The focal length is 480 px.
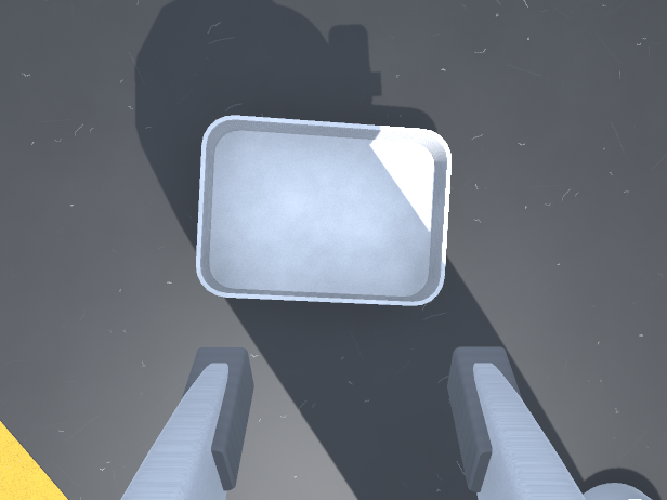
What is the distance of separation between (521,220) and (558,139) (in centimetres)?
5.3

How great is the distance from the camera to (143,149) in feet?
0.90

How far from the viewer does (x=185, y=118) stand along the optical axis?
27.4 centimetres

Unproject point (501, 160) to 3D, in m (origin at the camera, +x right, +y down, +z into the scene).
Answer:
(0.100, -0.053, 0.287)

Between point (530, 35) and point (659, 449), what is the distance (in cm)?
26.5

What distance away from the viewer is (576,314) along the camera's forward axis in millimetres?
292

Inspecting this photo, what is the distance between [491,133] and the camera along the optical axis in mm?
286

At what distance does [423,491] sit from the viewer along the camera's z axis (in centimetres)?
28.7

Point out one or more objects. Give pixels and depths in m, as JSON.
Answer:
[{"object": "tray", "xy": [323, 211], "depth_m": 0.277}]

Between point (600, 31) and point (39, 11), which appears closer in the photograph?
point (39, 11)

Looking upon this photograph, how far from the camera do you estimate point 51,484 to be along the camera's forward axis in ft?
3.41

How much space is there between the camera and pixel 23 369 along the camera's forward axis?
27.1cm

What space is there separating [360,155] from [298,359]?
0.12 meters

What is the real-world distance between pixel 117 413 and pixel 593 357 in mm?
283

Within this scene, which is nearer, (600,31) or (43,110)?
(43,110)

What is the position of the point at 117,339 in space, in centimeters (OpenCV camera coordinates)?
(-12.2, 5.1, 27.4)

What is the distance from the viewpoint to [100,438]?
0.899ft
